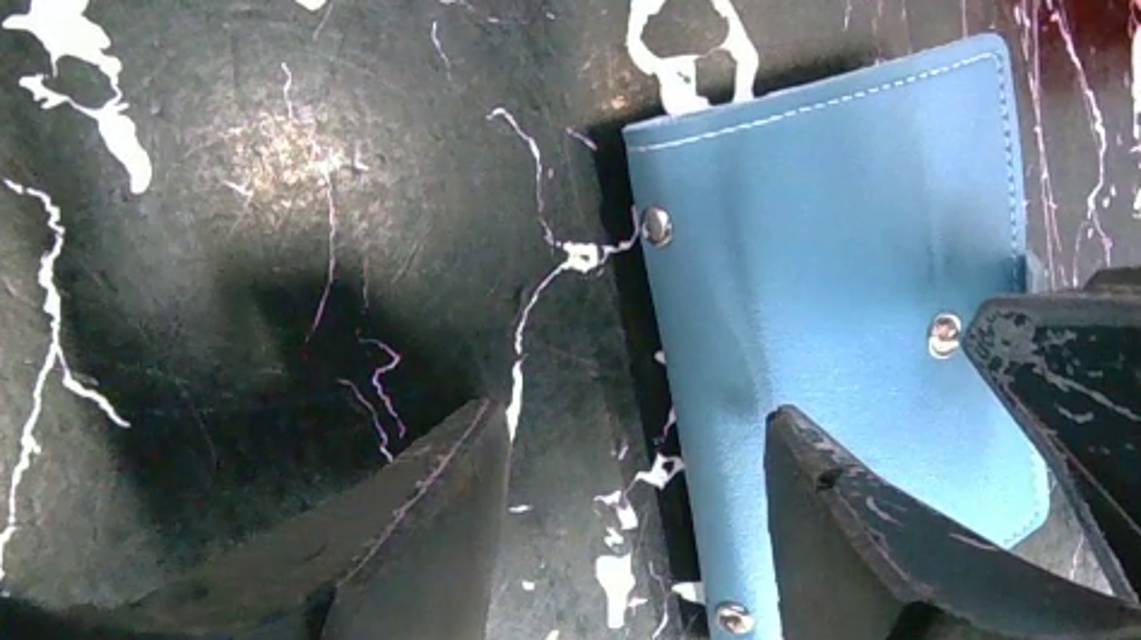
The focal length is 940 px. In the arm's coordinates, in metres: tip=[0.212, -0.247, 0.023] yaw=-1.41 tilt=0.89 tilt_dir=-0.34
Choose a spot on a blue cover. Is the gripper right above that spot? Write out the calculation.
Blue cover: pixel (843, 208)
Where the gripper would land: (586, 410)
Offset right in the image: about 0.039 m
Offset up in the image: about 0.035 m
Image right, in the arm's axes = (cos(yaw), sin(yaw)) = (cos(-1.41), sin(-1.41)) = (0.160, -0.987)
Image up, in the arm's axes = (-sin(yaw), cos(yaw)) = (0.987, 0.160)
Move = offset right * image right + offset up * image up = 0.039 * (0.160, -0.987) + 0.035 * (0.987, 0.160) = (0.041, -0.033) m
New position = tip + move = (0.212, -0.247) + (0.041, -0.033) = (0.253, -0.280) m
Length of the move = sqrt(0.041^2 + (-0.033)^2) = 0.053 m
Lined up (within 0.02 m)? 0.053 >= 0.02, so no
